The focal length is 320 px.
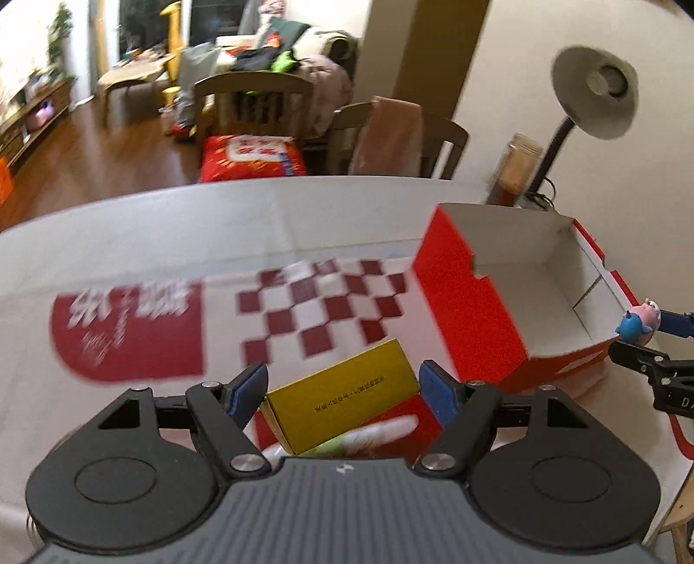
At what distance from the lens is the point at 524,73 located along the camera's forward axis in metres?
0.675

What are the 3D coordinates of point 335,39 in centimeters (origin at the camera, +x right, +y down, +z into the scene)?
(-4.0, -141.8, 144.5)

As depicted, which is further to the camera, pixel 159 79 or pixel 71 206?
pixel 159 79

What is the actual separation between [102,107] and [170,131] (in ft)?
5.592

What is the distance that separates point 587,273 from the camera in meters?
0.399

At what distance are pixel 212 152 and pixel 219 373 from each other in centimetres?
88.9

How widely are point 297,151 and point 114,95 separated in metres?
3.606

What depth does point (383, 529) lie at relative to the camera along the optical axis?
0.042 m

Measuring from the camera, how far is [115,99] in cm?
260.6

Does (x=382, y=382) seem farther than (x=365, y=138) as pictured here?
No

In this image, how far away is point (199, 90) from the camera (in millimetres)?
885

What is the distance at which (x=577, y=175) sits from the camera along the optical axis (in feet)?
2.054

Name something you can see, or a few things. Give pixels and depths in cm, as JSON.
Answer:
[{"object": "red-and-white checked sheet", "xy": [321, 304], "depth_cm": 34.8}, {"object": "white table", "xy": [130, 230], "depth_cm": 38.8}]

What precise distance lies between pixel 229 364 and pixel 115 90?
455.7 centimetres

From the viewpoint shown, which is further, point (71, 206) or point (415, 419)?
point (71, 206)

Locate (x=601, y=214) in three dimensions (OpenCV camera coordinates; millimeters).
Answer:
(624, -180, 583)

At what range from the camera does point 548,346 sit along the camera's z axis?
0.372 meters

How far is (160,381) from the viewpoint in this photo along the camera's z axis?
269 mm
